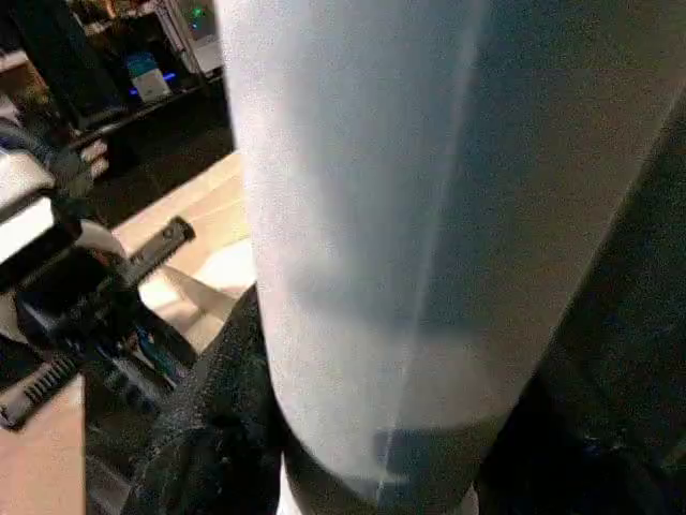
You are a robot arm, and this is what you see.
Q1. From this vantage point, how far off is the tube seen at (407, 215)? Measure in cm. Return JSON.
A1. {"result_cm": 4.3}

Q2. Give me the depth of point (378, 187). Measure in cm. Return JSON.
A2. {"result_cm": 4.2}

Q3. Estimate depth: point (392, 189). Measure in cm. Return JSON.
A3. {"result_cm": 4.2}

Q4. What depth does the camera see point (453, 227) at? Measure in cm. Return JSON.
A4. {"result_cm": 4.3}

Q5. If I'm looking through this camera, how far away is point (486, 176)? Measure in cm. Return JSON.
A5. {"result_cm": 4.0}

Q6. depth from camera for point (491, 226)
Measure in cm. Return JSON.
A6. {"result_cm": 4.3}

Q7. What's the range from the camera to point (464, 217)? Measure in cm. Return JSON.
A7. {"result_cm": 4.2}

